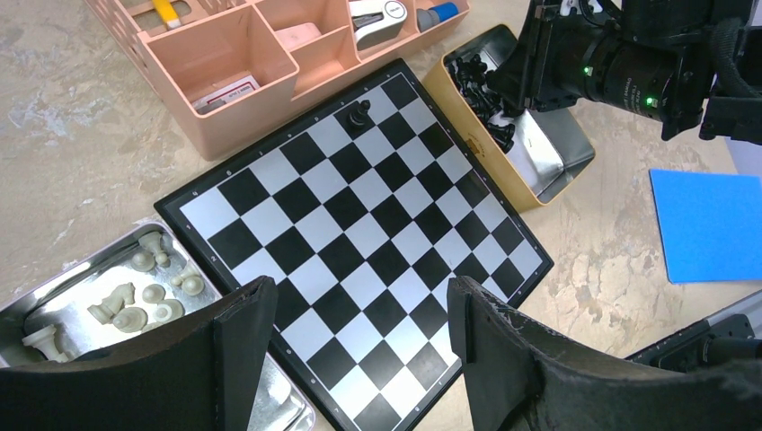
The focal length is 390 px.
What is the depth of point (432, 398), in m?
0.349
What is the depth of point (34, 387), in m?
0.045
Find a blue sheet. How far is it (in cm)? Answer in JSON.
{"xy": [707, 202], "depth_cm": 57.3}
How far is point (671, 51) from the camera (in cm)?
26.2
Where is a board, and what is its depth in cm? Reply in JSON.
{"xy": [360, 213], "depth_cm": 35.9}
